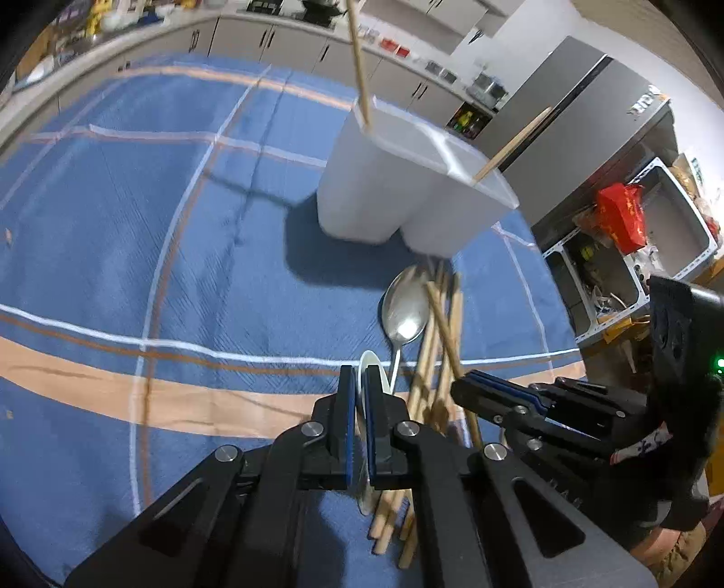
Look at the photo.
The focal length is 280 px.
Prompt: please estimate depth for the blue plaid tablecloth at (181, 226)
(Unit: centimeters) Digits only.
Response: 15.9

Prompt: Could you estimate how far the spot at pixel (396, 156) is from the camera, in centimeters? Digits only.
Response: 14.7

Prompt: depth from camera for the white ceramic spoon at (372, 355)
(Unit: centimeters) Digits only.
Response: 18.2

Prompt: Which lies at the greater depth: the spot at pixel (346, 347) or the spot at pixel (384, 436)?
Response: spot at pixel (346, 347)

